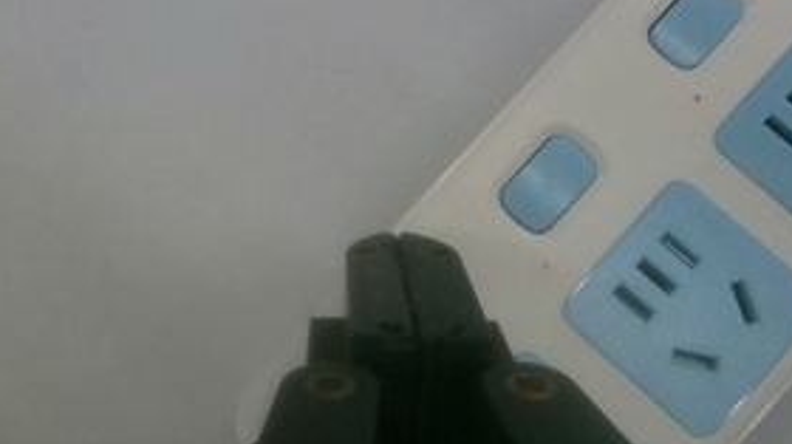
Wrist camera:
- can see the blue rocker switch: yes
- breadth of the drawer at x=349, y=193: not in the image
